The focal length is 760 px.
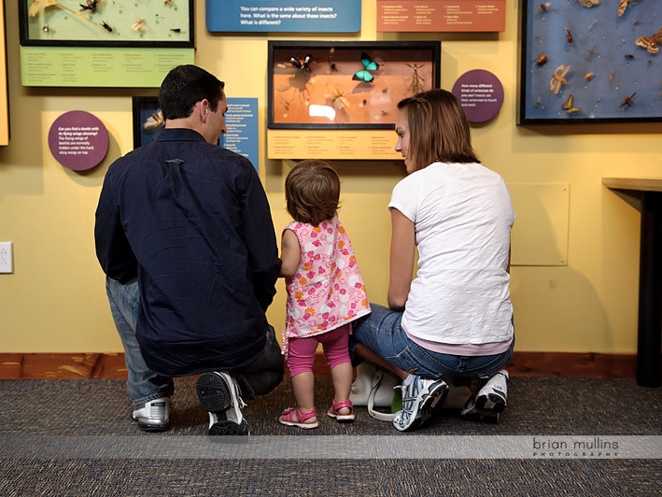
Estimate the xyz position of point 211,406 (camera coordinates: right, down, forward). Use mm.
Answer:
(-346, 458, 2188)

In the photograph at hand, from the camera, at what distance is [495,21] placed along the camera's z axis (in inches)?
111

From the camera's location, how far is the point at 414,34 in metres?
2.88

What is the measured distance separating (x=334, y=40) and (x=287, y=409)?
1349 mm

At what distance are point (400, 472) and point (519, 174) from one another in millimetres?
1376

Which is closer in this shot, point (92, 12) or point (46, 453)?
point (46, 453)

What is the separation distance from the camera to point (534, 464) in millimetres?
2092

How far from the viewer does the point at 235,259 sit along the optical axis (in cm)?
214

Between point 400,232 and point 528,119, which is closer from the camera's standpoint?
point 400,232

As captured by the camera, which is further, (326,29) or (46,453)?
(326,29)

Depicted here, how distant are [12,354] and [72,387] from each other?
0.31m

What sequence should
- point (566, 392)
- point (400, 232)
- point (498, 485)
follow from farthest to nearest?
point (566, 392) → point (400, 232) → point (498, 485)

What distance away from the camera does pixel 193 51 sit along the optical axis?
2809 millimetres

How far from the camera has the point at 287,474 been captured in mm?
2038

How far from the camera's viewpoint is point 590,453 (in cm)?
218

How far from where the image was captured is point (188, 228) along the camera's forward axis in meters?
2.11

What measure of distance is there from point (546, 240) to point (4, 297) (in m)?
2.14

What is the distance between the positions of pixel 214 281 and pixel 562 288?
1.53 m

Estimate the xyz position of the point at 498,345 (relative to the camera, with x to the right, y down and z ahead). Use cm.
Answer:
(52, 30, 235)

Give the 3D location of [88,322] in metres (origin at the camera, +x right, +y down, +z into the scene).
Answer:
(-0.96, 0.29, 2.99)

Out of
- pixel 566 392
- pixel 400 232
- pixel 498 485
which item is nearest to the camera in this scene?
pixel 498 485

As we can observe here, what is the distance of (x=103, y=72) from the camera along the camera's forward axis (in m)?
2.82

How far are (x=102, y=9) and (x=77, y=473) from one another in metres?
1.68
